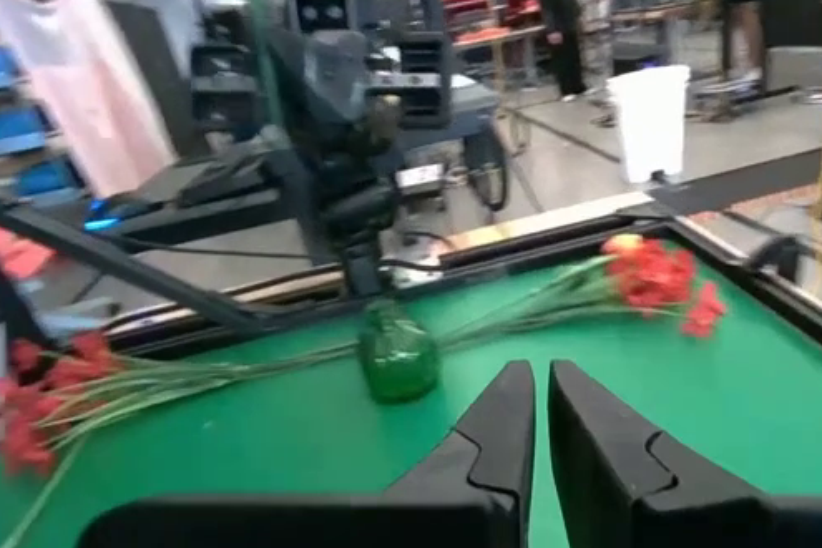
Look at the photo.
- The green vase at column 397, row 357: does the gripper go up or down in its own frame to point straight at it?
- Down.
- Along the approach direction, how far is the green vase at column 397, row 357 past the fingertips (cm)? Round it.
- 31 centimeters.
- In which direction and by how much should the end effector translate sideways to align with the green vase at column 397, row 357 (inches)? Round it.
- Left: 3 inches.
